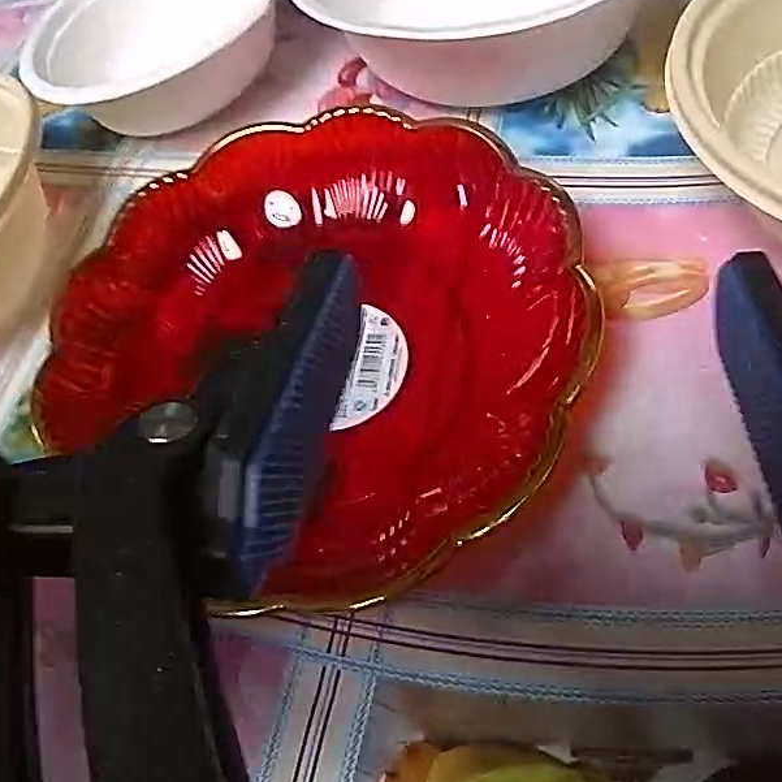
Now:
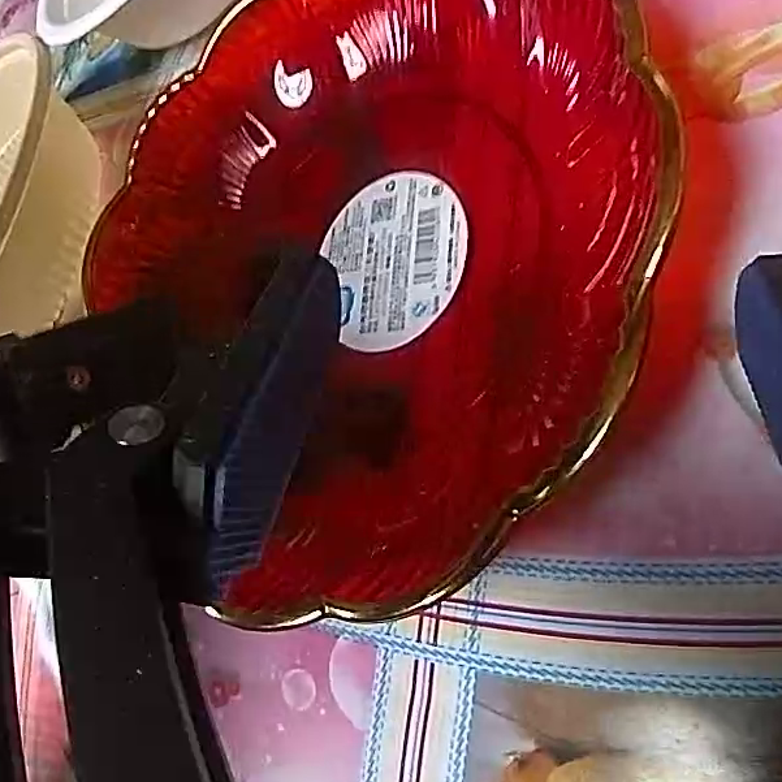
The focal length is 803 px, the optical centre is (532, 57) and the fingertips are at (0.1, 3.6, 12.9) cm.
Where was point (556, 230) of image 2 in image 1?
[478, 370]
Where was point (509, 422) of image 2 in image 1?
[433, 493]
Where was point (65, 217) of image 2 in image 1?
[19, 255]
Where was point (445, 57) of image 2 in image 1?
[407, 224]
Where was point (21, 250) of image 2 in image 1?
out of view
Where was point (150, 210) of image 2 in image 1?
[122, 274]
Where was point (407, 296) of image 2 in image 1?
[351, 394]
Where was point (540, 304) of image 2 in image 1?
[462, 418]
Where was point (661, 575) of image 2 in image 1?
[537, 615]
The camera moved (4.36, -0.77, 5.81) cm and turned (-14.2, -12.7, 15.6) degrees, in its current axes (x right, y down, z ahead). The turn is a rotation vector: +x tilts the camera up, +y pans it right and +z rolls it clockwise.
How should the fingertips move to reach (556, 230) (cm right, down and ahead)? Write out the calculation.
In image 1: (478, 370)
Lens distortion: significant, but it mostly cancels in the depth
Corrected for the turn = (478, 370) rotated by (14.2, 12.7, -15.6) degrees = (710, 141)
Disparity in x = 710 - 556 = 154 px
Pixels from centre = 710 - 532 = 178 px
Depth = (focal length * move right - pixels from centre * move ahead) / disparity = (803 * 4.36 - 178 * 5.81) / 154 = (3501.08 - 1034.18) / 154 = 2466.9 / 154 = 16.0 cm
Right of the camera = (x - centre x) * depth / focal length = (556 - 532) * 16.0 / 803 = 0.5 cm
Down from the camera = (y - centre y) * depth / focal length = (230 - 57) * 16.0 / 803 = 3.4 cm
Offset = (right, down, depth) - fingertips = (0.5, 3.4, 16.0) - (0.1, 3.6, 12.9) = (0.4, -0.2, 3.1) cm
Would the fingertips close on that exact spot? no
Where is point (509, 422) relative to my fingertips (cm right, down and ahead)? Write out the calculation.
In image 1: (433, 493)
Lens distortion: significant, but it mostly cancels in the depth
Corrected for the turn = (433, 493) rotated by (14.2, 12.7, -15.6) degrees = (697, 253)
Disparity in x = 697 - 509 = 188 px
Pixels from centre = 697 - 532 = 165 px
Depth = (focal length * move right - pixels from centre * move ahead) / disparity = (803 * 4.36 - 165 * 5.81) / 188 = (3501.08 - 958.65) / 188 = 2542.43 / 188 = 13.5 cm
Right of the camera: about -0.4 cm
Down from the camera: about 6.6 cm
Offset = (right, down, depth) - fingertips = (-0.4, 6.6, 13.5) - (0.1, 3.6, 12.9) = (-0.5, 3.0, 0.6) cm
Would the fingertips close on that exact spot? no
